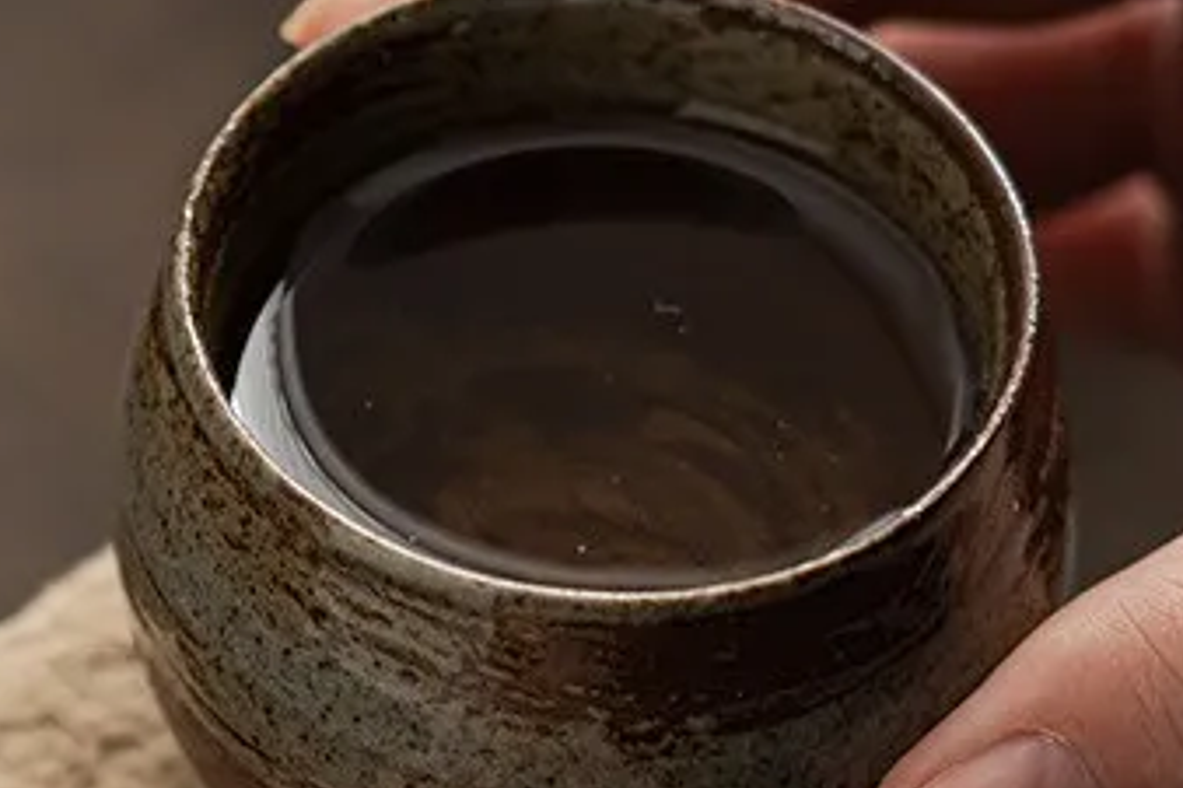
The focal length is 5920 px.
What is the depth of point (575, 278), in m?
0.474
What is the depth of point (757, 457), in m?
0.469
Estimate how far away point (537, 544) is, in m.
0.462
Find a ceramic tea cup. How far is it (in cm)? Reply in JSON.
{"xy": [575, 677], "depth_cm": 41.9}
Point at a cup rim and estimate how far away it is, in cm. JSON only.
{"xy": [582, 590], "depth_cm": 42.7}
